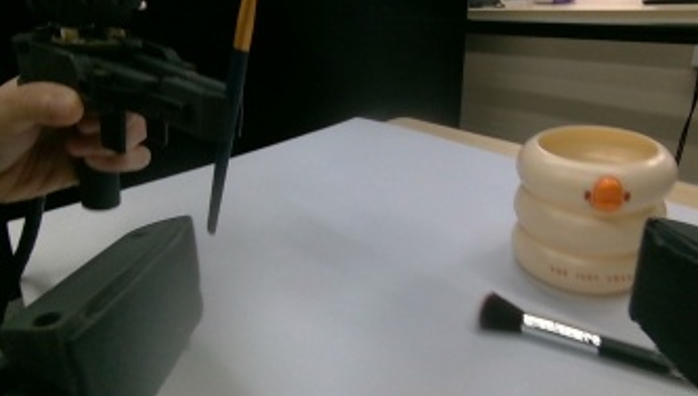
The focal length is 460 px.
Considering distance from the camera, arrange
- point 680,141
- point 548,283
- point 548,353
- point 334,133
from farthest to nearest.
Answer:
point 680,141 → point 334,133 → point 548,283 → point 548,353

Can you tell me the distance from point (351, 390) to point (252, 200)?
29.5 cm

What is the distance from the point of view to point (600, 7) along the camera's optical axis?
138.6 centimetres

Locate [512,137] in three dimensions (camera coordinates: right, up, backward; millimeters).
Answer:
(652, 242, -1778)

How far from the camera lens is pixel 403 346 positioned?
0.29m

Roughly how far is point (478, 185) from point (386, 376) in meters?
0.28

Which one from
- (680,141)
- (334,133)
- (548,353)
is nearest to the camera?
(548,353)

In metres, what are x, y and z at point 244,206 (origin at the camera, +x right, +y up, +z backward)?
(-0.113, -0.009, -0.503)

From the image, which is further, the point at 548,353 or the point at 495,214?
the point at 495,214

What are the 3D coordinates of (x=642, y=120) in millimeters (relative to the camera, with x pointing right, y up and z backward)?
(929, 246, -1383)

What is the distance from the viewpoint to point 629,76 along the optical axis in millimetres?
1368

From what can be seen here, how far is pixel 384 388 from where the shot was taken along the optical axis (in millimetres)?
264

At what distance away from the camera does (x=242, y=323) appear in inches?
12.98

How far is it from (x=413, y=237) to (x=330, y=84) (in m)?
1.10

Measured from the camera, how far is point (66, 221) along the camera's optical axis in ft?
1.69

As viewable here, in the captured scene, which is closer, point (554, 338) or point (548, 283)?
point (554, 338)

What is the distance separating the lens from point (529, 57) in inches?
63.04

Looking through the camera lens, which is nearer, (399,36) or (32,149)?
(32,149)

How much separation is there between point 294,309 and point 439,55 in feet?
4.24

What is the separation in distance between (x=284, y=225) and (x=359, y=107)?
3.587ft

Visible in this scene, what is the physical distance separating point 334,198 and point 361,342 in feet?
0.73

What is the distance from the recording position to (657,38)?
3.213 ft

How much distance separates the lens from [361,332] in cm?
30.9
